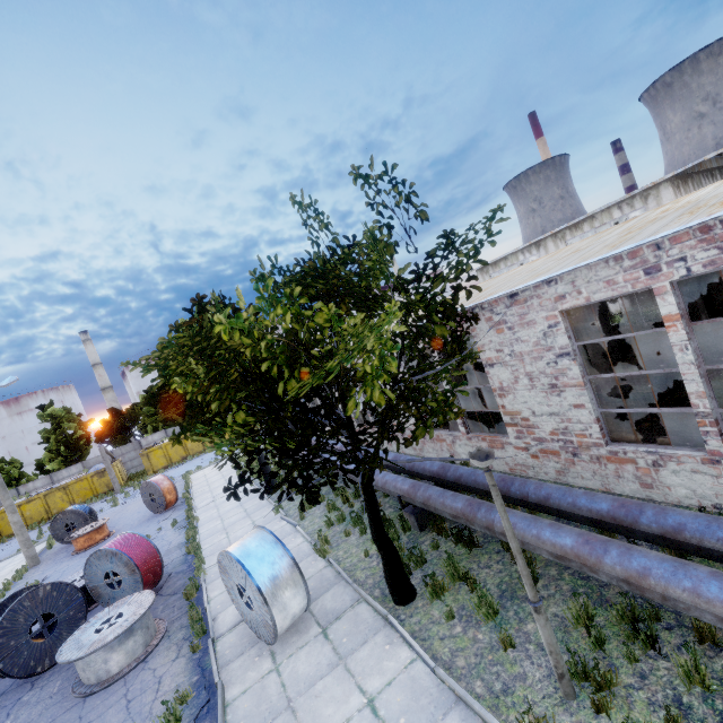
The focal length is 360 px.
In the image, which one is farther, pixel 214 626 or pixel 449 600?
pixel 214 626

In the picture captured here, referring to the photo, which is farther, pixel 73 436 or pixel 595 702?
pixel 73 436

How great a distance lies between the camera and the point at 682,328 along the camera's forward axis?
6.05m

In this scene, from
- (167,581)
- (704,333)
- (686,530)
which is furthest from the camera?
(704,333)

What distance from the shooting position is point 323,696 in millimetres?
5828

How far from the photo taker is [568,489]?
21.6ft

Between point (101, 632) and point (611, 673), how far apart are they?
10555mm

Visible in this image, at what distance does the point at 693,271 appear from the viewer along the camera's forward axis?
5.70 m

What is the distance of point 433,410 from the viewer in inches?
235

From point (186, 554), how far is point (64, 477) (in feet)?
122

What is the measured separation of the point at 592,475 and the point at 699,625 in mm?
3767

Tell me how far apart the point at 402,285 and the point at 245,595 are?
7.06 meters

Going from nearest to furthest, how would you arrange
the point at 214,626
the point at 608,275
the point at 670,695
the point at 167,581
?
the point at 670,695 < the point at 608,275 < the point at 214,626 < the point at 167,581

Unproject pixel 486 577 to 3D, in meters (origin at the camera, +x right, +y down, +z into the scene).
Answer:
(2.43, 4.21, 7.04)

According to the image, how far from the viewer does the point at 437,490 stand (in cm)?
839

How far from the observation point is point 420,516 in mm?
9383

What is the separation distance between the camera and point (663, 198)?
22906 millimetres

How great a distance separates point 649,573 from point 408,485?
542cm

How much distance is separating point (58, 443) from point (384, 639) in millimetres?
49786

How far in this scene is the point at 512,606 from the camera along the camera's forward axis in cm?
620

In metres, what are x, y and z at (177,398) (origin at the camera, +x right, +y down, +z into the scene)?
(-6.67, 1.33, 13.12)

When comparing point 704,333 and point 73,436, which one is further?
point 73,436

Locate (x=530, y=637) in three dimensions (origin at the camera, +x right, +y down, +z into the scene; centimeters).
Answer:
(258, 423, 553)
